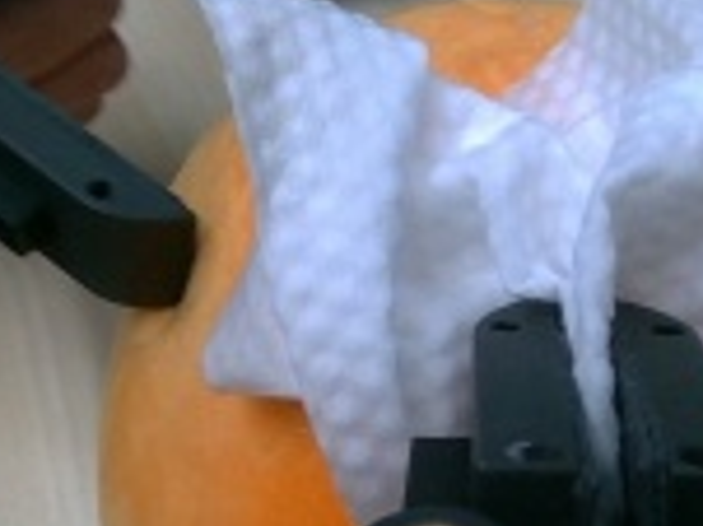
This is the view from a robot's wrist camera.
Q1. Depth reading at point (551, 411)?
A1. 79 millimeters

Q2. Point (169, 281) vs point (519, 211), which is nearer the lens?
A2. point (519, 211)

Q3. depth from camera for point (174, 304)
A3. 137 millimeters

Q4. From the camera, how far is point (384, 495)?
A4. 96 millimeters

